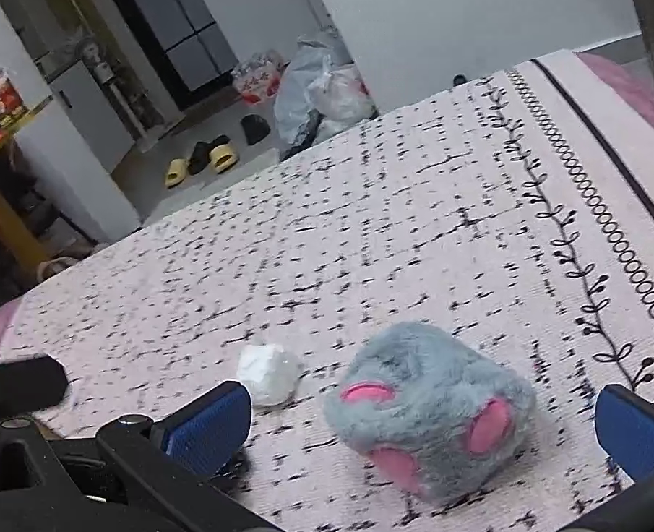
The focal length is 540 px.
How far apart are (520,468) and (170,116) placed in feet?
11.47

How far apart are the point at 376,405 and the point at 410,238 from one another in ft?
0.69

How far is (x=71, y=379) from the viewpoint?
1.771 ft

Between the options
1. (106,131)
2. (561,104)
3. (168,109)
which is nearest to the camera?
(561,104)

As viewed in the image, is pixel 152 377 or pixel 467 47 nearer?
pixel 152 377

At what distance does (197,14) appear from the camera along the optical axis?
305.7cm

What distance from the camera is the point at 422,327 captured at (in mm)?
256

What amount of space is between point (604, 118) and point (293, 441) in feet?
1.13

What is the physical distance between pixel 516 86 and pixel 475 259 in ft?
0.81

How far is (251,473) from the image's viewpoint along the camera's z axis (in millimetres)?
323

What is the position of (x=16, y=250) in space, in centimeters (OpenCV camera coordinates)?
(-77.9, -3.4, 118.4)

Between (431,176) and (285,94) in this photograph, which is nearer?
(431,176)

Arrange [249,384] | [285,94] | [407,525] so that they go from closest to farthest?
[407,525]
[249,384]
[285,94]

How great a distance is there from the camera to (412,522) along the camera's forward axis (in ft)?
0.80

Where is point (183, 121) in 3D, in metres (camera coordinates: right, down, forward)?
(-0.919, -0.887, 3.229)

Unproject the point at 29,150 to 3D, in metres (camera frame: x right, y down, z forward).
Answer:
(-1.084, -0.396, 1.693)

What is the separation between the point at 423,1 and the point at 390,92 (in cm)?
29.7

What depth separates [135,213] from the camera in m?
2.16

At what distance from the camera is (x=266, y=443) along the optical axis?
0.34 metres

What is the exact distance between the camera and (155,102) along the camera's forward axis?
3.32 m

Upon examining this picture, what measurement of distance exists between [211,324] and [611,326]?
1.088 ft

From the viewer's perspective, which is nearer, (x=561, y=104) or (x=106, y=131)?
(x=561, y=104)

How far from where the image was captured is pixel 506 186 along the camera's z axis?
0.41 meters
